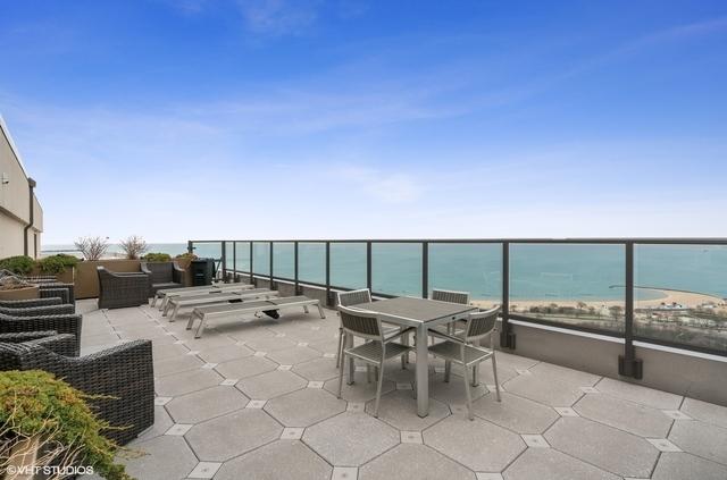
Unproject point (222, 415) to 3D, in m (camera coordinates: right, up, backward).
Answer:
(-1.05, -1.31, -2.46)

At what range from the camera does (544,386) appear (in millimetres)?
2953

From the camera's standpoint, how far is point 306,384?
3.01 metres

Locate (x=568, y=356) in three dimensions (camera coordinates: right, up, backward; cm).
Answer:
(212, -121, -341)

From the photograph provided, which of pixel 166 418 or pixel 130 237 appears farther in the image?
pixel 130 237

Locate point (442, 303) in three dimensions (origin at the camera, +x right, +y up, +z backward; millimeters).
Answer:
(779, -627, -3254)

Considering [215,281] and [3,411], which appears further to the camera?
[215,281]

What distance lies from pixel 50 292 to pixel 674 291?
7488 millimetres

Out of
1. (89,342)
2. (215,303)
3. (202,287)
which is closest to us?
(89,342)

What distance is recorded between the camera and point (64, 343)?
2.01 metres

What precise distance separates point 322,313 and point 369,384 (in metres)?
2.70

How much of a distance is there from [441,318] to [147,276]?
6.40 metres

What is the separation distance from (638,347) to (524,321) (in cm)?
103

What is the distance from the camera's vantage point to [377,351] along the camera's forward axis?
278 centimetres

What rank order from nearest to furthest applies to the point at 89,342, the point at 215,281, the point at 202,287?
the point at 89,342
the point at 202,287
the point at 215,281

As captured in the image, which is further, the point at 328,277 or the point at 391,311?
the point at 328,277

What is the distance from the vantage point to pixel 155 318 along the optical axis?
5668 mm

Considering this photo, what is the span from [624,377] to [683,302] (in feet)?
2.77

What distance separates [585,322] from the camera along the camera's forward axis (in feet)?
11.2

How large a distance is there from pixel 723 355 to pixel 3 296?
7416 mm

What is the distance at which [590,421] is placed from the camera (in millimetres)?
2369

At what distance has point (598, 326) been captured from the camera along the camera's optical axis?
3.32 meters

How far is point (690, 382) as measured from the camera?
2.75 meters
